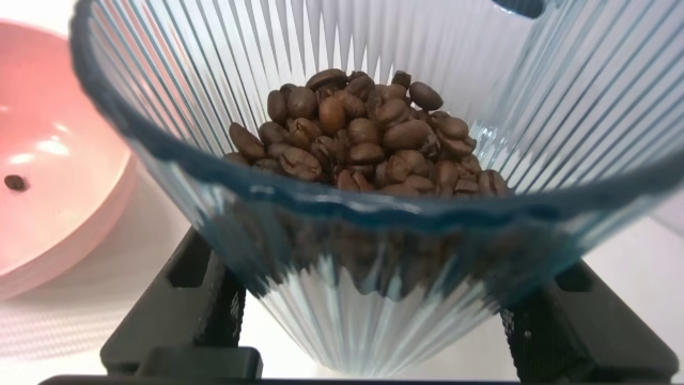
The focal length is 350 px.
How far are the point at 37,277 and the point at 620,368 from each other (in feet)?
0.66

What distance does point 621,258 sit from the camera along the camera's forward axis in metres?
0.33

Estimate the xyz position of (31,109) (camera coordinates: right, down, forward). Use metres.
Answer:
(-0.185, -0.052, 0.206)

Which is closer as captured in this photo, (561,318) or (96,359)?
(561,318)

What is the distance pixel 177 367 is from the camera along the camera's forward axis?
2.40 inches

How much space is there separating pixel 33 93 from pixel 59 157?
0.127ft

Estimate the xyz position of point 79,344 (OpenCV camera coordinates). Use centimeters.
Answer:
(-13.5, 7.7, 17.9)

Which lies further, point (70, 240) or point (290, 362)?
point (290, 362)

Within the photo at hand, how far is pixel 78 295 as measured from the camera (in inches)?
7.44

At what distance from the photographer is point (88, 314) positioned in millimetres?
186

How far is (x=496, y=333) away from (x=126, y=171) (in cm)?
25.6

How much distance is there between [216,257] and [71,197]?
17.8 centimetres

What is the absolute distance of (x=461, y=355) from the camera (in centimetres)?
23.4

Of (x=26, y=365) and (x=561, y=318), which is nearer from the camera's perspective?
(x=561, y=318)

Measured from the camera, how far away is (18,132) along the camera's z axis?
20.6 centimetres

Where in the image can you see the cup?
(353, 246)

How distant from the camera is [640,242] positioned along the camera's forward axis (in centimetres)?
34.3

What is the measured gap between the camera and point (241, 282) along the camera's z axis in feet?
0.29
